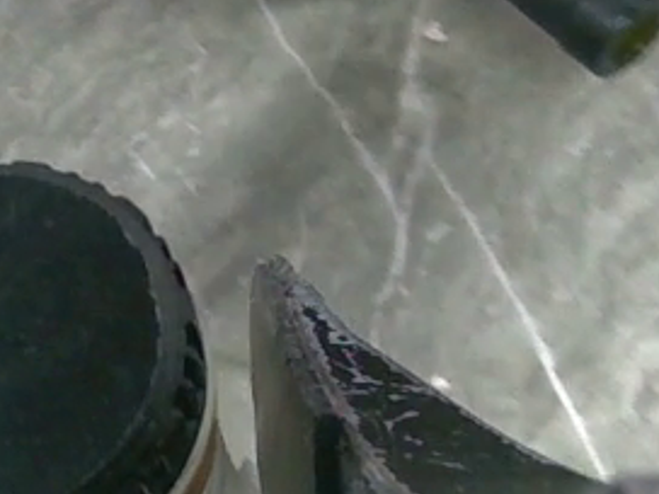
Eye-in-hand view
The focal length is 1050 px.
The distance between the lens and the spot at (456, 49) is 409 mm.
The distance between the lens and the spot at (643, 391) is 344 mm.
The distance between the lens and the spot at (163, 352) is 69 mm.
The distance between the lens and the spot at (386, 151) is 394 mm.
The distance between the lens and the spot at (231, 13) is 434 mm.
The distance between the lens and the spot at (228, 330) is 370 mm.
